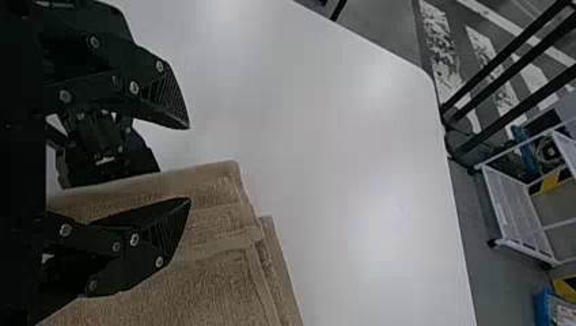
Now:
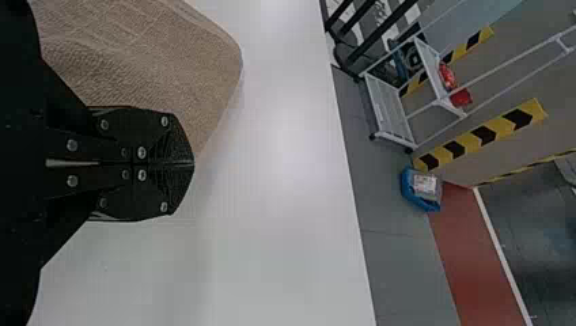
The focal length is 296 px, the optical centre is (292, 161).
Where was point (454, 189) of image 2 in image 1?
out of view
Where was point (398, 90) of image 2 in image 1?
[527, 186]
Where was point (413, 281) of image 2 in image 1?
out of view
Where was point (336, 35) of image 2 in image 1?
[447, 122]
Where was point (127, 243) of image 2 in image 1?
out of view
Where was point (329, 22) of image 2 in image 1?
[443, 109]
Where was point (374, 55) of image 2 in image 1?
[494, 142]
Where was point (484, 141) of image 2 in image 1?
out of view
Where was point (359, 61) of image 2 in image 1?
[475, 151]
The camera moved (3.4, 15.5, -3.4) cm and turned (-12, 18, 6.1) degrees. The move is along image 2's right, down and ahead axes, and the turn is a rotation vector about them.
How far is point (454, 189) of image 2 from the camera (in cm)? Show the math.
In image 1: out of view, so can't triangulate
Depth by eye ≈ 241.4 cm
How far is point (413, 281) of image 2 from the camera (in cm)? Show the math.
In image 1: out of view, so can't triangulate
Depth by eye ≈ 160.4 cm
